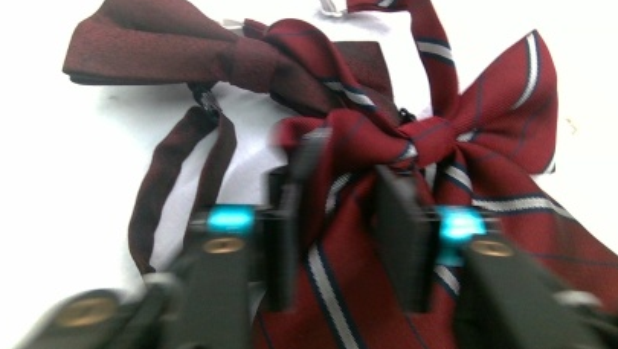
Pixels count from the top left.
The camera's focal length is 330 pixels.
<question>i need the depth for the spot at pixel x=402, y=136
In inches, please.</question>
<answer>Around 3.6 in.</answer>
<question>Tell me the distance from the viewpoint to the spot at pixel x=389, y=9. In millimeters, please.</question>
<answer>166 mm from the camera.</answer>
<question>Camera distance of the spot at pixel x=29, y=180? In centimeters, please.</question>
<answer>11.9 cm from the camera.</answer>
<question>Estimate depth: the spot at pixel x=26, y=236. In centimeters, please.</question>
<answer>11.1 cm.</answer>
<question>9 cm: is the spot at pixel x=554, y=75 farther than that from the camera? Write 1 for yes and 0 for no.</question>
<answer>1</answer>
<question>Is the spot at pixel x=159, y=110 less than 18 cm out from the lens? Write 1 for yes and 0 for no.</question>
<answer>1</answer>
